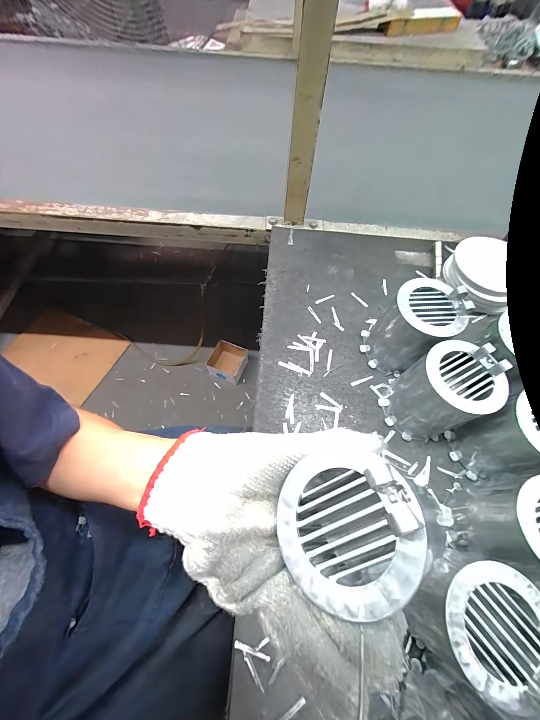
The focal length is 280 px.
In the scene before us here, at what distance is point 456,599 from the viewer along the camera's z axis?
223mm

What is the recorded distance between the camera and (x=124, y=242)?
1.560 m

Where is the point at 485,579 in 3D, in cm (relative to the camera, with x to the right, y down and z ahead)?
(17.4, 17.7, 22.9)

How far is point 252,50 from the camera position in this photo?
98.5 centimetres

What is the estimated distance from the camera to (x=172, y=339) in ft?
4.475

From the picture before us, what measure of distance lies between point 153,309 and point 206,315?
250 millimetres

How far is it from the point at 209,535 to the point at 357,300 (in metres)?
0.427

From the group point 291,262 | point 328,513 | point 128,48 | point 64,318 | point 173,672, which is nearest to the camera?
point 328,513

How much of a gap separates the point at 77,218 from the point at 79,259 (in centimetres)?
133.7

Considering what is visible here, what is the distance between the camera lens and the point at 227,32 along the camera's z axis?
3.334ft

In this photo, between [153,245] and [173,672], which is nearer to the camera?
[173,672]

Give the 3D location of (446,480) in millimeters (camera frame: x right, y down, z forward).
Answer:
(227, 154, 365)

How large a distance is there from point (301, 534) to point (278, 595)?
33 mm

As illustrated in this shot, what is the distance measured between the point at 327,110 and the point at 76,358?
4.433ft

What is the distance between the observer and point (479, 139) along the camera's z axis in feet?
3.030

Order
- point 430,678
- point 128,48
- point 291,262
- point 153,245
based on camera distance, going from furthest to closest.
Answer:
point 153,245
point 128,48
point 291,262
point 430,678

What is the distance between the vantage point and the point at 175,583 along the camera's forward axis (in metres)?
0.357

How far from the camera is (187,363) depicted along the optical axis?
1.264 meters

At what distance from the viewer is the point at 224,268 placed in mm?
1621

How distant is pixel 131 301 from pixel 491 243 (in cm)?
132.6

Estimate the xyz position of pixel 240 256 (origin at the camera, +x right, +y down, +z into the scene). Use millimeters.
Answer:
(-163, -561, 1548)

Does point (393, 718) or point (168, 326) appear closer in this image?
point (393, 718)
